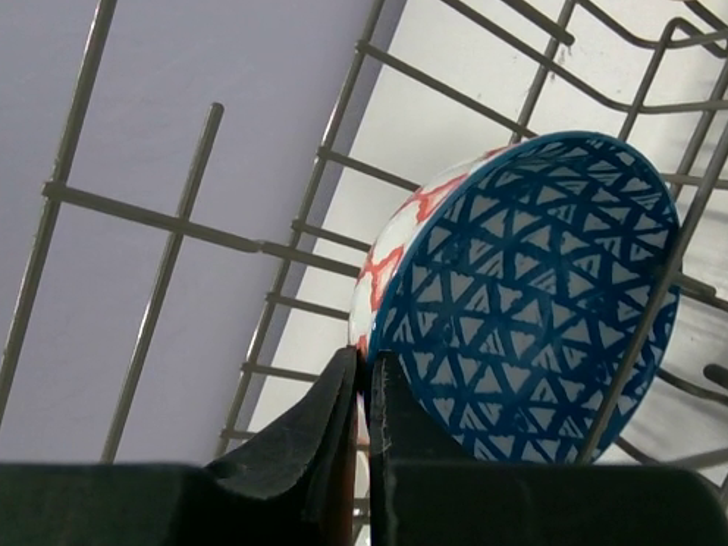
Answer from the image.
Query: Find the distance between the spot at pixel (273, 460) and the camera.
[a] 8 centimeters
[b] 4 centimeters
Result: a
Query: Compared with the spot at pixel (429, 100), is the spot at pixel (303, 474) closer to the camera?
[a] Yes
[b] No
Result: a
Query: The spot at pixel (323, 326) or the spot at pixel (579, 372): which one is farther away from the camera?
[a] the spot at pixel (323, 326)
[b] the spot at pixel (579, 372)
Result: a
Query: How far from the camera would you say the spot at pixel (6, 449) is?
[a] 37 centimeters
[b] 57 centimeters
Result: b
